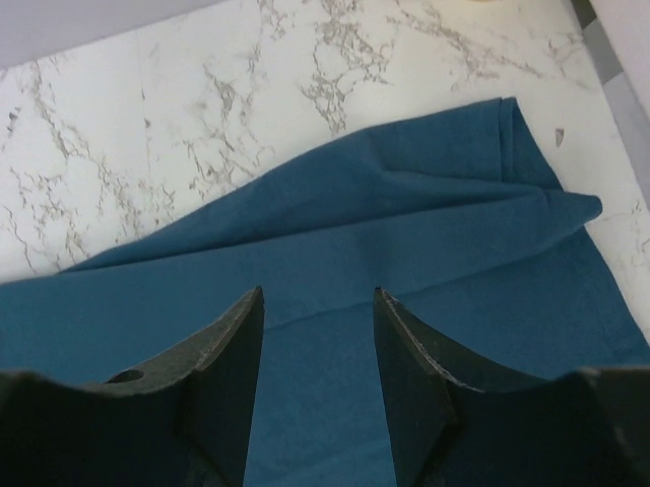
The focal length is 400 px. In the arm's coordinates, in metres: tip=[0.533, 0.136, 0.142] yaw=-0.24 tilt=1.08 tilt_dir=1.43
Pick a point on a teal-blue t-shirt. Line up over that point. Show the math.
Teal-blue t-shirt: at (406, 233)
Going straight down, the gripper lands at: (354, 311)
Offset right in the picture ≈ 0.036 m
Offset up in the picture ≈ 0.049 m
Picture right, in the arm's axes = (cos(yaw), sin(yaw)) = (cos(-0.24), sin(-0.24)) = (0.971, -0.238)
Picture up, in the arm's axes = (-sin(yaw), cos(yaw)) = (0.238, 0.971)
Move = offset right × picture right + offset up × picture up = 0.036 × (0.971, -0.238) + 0.049 × (0.238, 0.971) = (0.047, 0.039) m
Target = tip + move = (0.533, 0.136) + (0.047, 0.039) = (0.580, 0.175) m
Distance to move = √(0.047² + 0.039²) = 0.061 m
Lined up before moving (within 0.02 m)? 0.061 ≥ 0.02, so no
